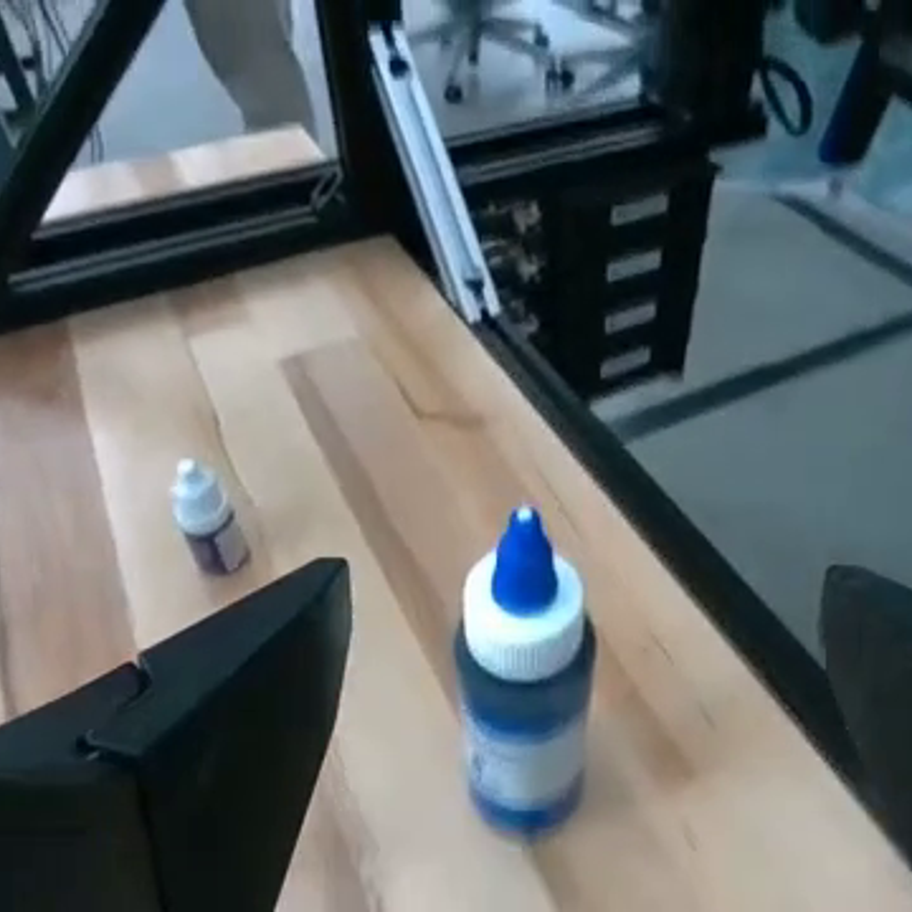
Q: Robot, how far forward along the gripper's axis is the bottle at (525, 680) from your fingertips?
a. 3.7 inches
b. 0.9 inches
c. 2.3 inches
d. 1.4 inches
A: c
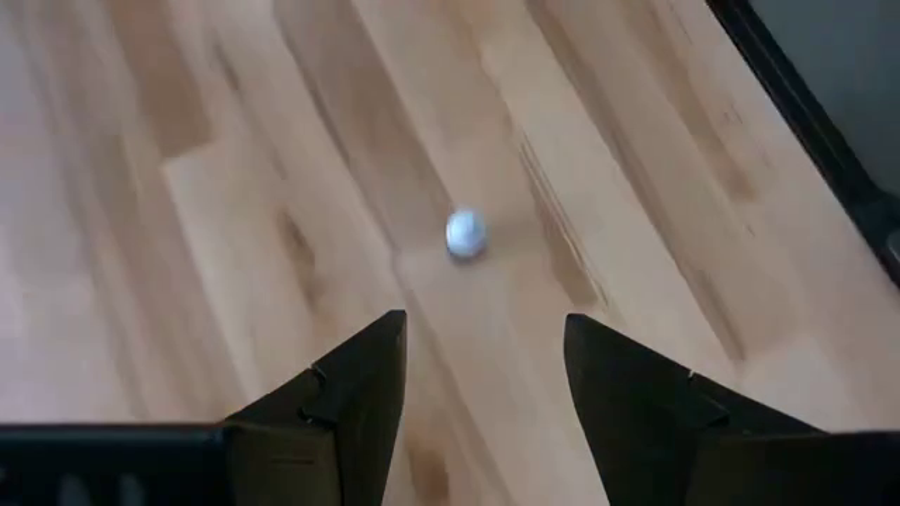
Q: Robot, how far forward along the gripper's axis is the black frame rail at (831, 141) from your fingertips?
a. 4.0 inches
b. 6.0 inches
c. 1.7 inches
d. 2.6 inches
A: b
